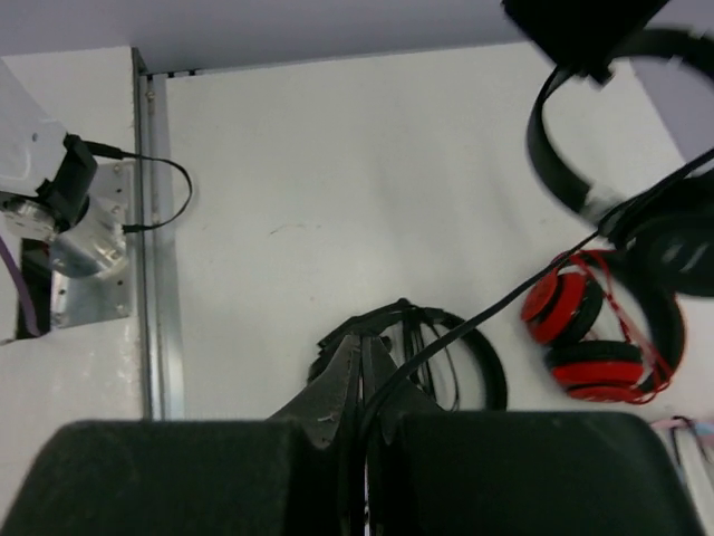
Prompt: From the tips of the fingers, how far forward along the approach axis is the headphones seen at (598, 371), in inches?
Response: 4.7 inches or so.

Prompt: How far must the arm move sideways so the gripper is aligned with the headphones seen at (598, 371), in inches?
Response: I'd say 8.9 inches right.

